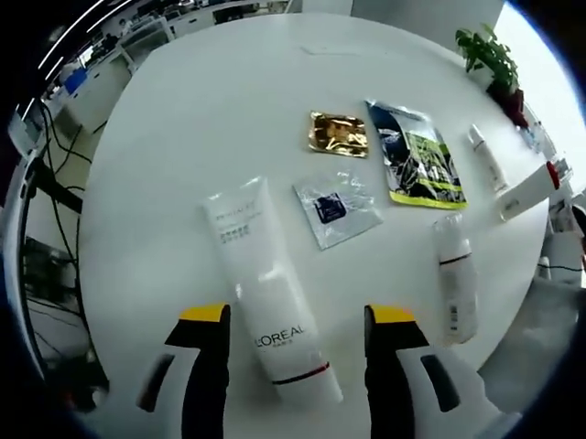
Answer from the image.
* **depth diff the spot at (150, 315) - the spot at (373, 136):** -68 mm.
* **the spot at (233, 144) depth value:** 183 mm.
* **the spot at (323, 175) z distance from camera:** 172 mm.
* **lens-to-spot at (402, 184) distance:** 170 mm.
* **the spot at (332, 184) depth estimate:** 169 mm.
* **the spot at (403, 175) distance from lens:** 174 mm.
